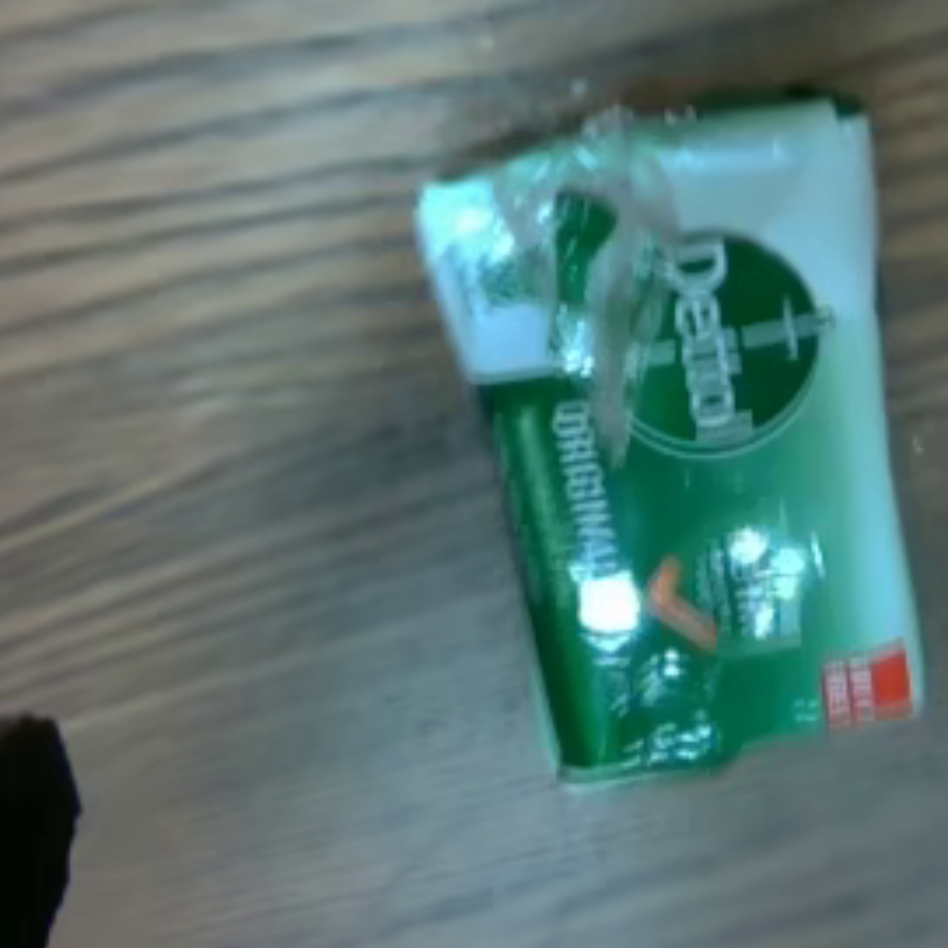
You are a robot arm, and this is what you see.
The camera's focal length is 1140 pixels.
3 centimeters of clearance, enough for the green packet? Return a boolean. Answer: False
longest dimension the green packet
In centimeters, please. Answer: 8.6
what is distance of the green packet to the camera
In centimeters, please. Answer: 13.6
